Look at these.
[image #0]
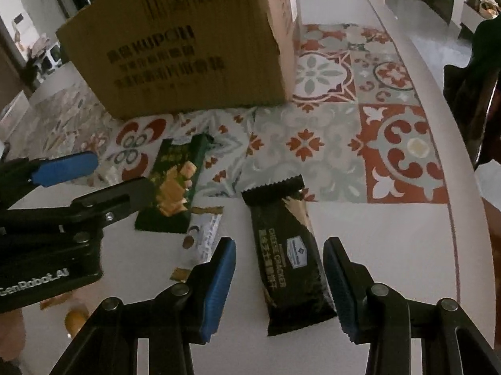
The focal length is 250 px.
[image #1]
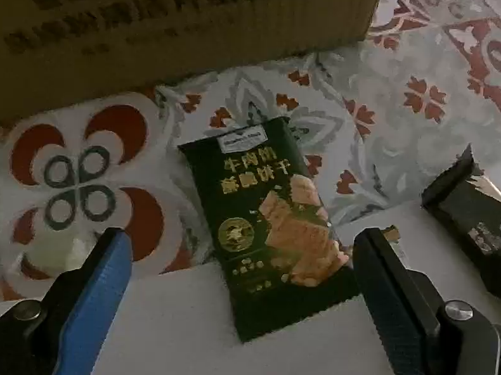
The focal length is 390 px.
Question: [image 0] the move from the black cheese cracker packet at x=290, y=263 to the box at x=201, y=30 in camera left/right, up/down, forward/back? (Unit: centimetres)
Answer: Left by 6.3 cm / up by 15.6 cm / forward by 1.8 cm.

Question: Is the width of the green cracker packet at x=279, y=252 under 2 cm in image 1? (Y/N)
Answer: N.

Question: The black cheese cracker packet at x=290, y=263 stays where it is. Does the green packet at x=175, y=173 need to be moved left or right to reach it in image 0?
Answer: Right.

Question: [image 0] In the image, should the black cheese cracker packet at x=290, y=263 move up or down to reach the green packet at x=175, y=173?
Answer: Up.

